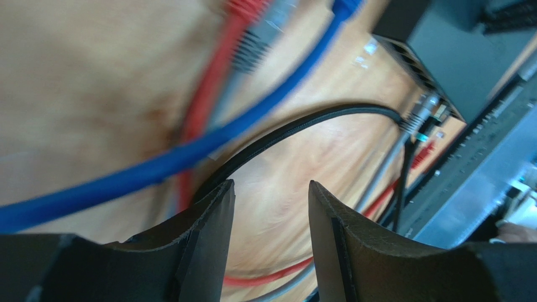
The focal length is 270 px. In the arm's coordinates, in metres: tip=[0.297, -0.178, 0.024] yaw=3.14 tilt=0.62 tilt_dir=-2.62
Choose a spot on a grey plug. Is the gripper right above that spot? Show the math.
Grey plug: at (420, 115)
Spot straight below the gripper: (255, 171)
Gap right in the picture ≈ 0.133 m
Gap up in the picture ≈ 0.011 m
Picture right, in the arm's axes = (cos(yaw), sin(yaw)) = (cos(3.14), sin(3.14)) = (-1.000, 0.002)
Picture up, in the arm's axes = (-sin(yaw), cos(yaw)) = (-0.002, -1.000)
Move = gap right × picture right + gap up × picture up = 0.133 × (-1.000, 0.002) + 0.011 × (-0.002, -1.000) = (-0.133, -0.011) m
New position = tip + move = (0.297, -0.178) + (-0.133, -0.011) = (0.164, -0.189) m
Length of the move = √((-0.133)² + (-0.011)²) = 0.133 m
Lined up (within 0.02 m)? 0.133 ≥ 0.02, so no
